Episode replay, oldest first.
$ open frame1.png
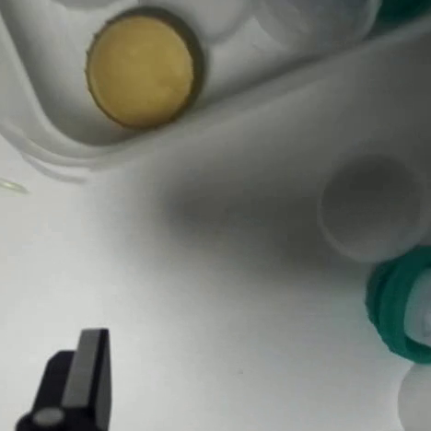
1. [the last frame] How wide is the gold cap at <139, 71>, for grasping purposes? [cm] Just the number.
3.9
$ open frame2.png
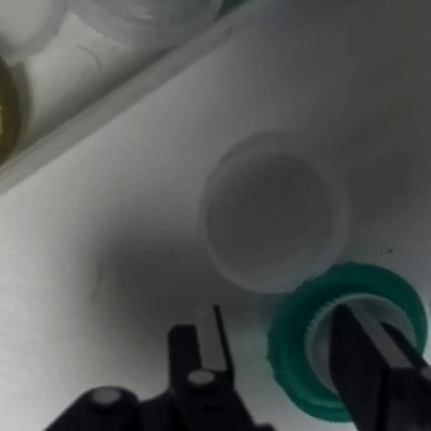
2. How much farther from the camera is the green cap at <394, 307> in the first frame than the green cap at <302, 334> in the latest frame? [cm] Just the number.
3.9
